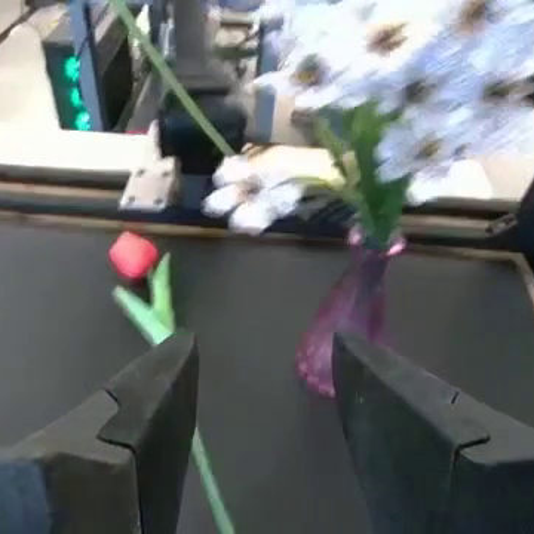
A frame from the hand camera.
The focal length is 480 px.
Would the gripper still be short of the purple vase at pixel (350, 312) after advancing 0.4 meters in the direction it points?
No.
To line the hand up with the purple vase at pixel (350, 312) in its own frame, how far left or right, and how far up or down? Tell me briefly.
Go 7.9 centimeters right and 9.2 centimeters down.
